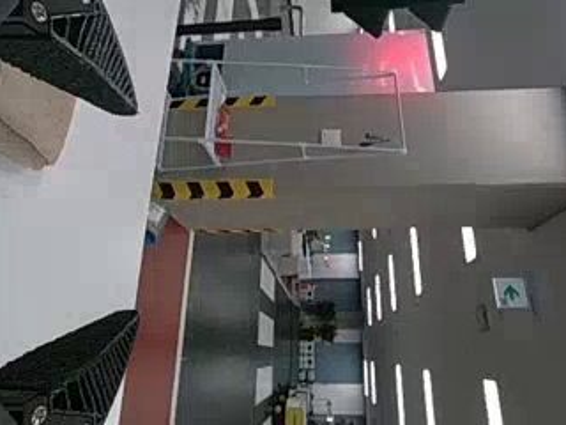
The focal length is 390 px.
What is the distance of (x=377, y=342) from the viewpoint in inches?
412.29

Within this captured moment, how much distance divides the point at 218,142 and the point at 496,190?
1.708m

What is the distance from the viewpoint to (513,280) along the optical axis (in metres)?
2.922

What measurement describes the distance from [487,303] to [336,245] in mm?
11271

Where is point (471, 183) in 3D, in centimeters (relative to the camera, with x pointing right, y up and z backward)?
(112.2, 17.4, -225.7)

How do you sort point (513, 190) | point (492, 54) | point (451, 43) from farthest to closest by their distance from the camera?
point (451, 43)
point (492, 54)
point (513, 190)

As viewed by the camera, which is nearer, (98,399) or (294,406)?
(98,399)

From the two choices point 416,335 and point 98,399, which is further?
point 416,335

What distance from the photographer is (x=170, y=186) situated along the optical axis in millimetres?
2483

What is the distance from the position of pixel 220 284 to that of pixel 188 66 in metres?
2.339

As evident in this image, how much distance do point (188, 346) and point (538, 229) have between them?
291.6 centimetres

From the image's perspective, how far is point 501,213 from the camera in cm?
264.2

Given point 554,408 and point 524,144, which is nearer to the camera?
point 524,144

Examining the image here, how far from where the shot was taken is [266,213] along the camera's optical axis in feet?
9.019

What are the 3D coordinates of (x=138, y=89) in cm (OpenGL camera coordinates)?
(-24.2, 20.7, -64.7)

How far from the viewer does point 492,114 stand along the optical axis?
2.401 m

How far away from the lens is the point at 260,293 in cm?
680.7

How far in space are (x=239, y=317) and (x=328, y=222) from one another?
8.958ft

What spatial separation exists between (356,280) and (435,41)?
10.774 meters

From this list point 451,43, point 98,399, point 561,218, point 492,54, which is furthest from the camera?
point 451,43

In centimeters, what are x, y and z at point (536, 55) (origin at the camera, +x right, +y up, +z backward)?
(190.9, 117.8, -282.0)

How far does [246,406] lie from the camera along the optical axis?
5480mm

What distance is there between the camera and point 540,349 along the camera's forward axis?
2.859 m
